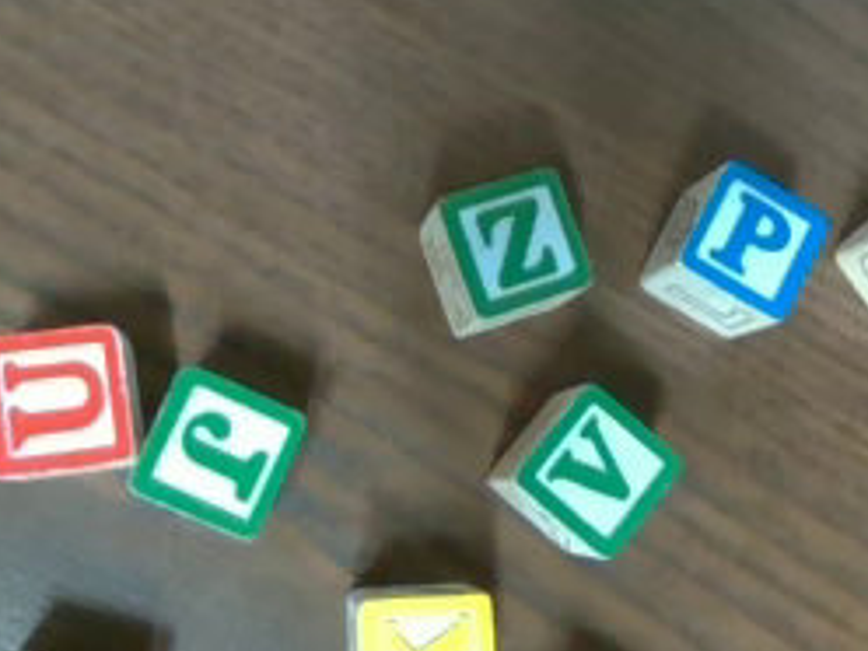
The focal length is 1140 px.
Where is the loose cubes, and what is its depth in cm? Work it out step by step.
Pixel: (519, 257)
Opposite edges: (484, 183), (524, 317)
Apparent span = √((524 - 484)² + (317 - 183)²) = 140 px
Real span ≈ 3.2 cm
Depth = focal length · real span / apparent span = 1140 · 3.2 / 140 = 26.1 cm
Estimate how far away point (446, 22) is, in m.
0.295
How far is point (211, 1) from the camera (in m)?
0.285
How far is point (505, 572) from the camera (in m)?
0.287
